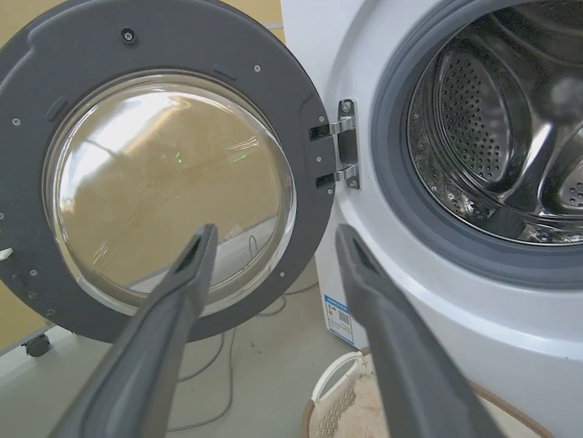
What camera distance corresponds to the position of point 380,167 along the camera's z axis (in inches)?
17.97

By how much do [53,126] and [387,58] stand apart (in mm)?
403

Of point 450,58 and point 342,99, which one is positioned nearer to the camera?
point 342,99

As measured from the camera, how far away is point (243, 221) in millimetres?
395

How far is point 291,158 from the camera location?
0.421 m

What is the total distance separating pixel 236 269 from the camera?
1.344ft

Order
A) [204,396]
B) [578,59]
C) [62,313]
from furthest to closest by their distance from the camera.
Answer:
[204,396]
[578,59]
[62,313]

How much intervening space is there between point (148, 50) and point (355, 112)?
0.942 feet

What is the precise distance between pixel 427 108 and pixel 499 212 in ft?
0.949

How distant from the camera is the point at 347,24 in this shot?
38.5 cm

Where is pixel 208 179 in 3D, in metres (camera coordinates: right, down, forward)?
(-0.103, -0.048, 0.361)

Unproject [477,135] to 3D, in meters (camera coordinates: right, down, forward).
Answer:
(0.421, -0.189, 0.692)

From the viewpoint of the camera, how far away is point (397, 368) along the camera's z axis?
67 millimetres

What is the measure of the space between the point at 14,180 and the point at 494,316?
618mm

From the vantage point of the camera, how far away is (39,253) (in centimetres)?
33.0

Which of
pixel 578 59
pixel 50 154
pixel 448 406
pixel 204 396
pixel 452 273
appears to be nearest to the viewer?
pixel 448 406

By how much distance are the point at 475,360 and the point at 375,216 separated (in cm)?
25.5

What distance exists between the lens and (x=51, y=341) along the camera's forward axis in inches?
33.53

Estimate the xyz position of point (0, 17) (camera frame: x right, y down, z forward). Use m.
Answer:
(-0.628, -0.437, 0.559)

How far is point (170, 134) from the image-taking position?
332mm

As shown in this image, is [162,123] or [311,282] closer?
[162,123]

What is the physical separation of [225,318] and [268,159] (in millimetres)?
251
